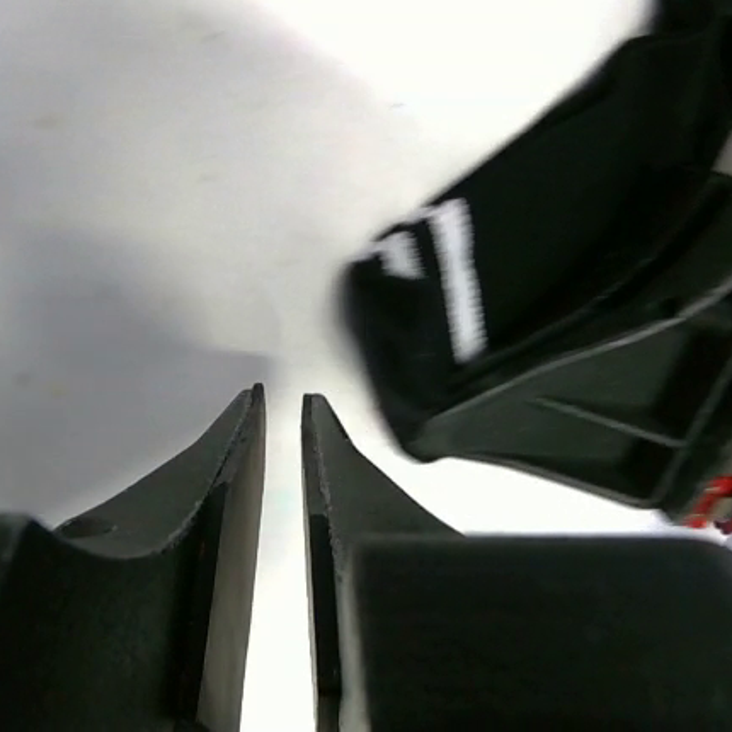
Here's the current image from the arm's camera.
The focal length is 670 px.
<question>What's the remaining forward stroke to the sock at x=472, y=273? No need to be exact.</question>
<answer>6 centimetres.</answer>
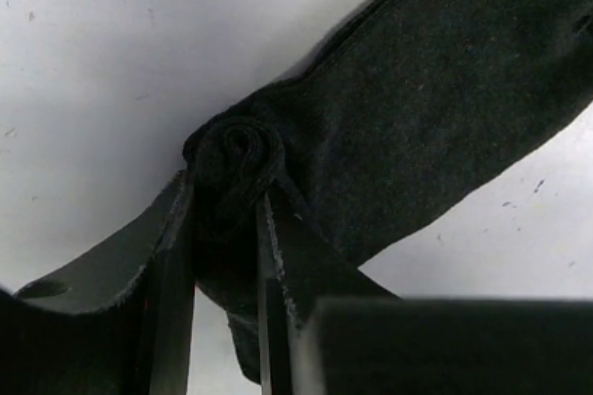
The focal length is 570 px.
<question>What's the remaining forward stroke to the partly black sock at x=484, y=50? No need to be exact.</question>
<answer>4 centimetres.</answer>
